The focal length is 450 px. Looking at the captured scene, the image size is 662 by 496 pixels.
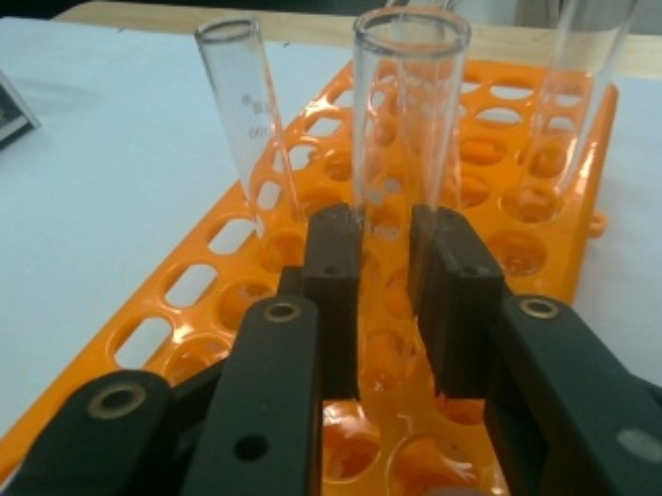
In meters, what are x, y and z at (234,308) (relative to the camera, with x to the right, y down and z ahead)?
(-0.029, 0.019, 0.140)

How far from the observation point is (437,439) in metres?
0.09

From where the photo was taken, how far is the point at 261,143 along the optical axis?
0.401 feet

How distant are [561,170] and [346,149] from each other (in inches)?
3.10

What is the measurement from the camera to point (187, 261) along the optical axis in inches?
6.06

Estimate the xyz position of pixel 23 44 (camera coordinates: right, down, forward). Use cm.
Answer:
(-30.7, -20.4, 46.2)

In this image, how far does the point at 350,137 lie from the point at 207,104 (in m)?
0.18

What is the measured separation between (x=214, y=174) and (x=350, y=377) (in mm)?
209

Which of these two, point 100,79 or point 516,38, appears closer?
point 516,38

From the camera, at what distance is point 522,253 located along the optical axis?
133 millimetres

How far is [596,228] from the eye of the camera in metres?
0.18

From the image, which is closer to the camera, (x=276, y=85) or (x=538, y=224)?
(x=538, y=224)

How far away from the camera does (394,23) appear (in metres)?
0.07

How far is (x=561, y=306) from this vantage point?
0.07m

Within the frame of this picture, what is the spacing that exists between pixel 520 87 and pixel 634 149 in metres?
0.08

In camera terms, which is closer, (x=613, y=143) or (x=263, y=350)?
(x=263, y=350)

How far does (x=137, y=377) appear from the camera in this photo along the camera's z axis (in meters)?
0.06
